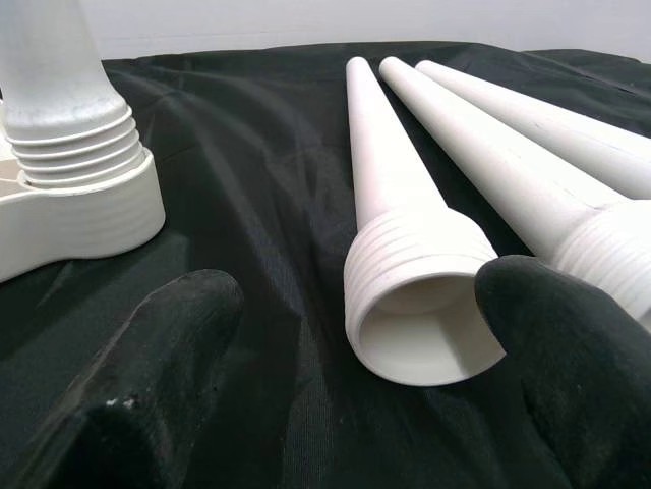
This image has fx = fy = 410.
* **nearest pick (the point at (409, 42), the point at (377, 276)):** The point at (377, 276).
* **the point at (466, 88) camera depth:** 12.7 inches.
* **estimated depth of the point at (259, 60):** 19.2 inches.
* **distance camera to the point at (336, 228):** 8.4 inches.
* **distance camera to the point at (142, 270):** 7.6 inches.
